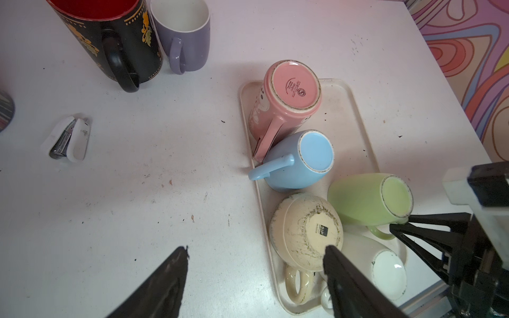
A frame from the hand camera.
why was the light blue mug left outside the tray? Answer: It wasn't, the light blue mug is in the tray with other mugs.
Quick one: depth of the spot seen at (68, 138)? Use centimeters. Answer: 24.6
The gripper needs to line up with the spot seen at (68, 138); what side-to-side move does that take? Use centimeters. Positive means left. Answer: 25.7
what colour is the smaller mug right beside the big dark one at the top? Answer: Purple
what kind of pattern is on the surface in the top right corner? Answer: It has wavy, swirling bands in several colours.
